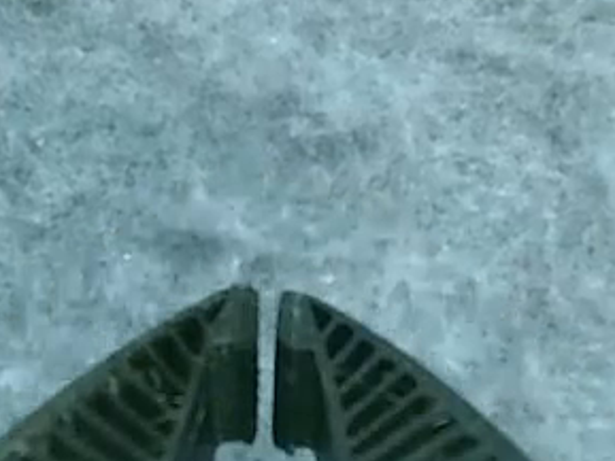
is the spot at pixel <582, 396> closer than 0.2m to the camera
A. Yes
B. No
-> A
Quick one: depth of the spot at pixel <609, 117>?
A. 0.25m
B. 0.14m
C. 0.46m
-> B
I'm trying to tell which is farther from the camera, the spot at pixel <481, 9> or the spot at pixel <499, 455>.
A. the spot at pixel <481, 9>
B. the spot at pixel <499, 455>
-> A
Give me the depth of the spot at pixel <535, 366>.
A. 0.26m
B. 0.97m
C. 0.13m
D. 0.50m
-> C
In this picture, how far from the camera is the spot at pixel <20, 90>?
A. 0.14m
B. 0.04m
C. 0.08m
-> A
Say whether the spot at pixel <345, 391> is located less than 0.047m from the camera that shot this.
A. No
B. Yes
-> A
